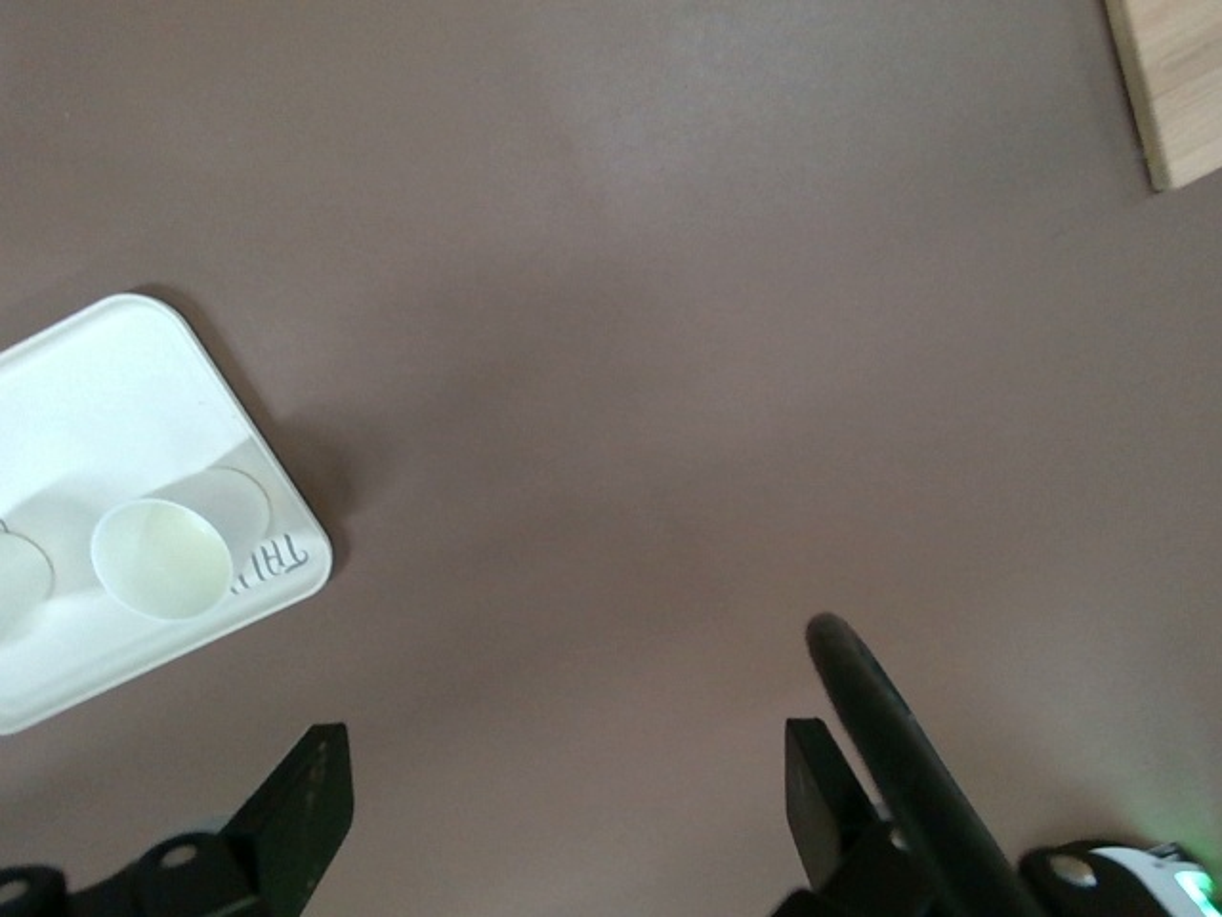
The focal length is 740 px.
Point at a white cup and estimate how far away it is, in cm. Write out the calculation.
Location: (172, 549)
Endpoints: (162, 489), (211, 608)
Apparent size = √((211 - 162)² + (608 - 489)²) = 129 px
Real size ≈ 7.3 cm
Depth = focal length × real size / apparent size = 740 × 7.3 / 129 = 41.9 cm
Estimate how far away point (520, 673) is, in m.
0.538
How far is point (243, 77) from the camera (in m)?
0.406
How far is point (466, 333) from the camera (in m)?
0.458
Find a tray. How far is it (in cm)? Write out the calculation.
Location: (117, 405)
Endpoints: (28, 340), (174, 657)
Apparent size = √((174 - 28)² + (657 - 340)²) = 349 px
Real size ≈ 22.9 cm
Depth = focal length × real size / apparent size = 740 × 22.9 / 349 = 48.6 cm
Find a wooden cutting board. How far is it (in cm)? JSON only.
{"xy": [1169, 39], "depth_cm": 40.8}
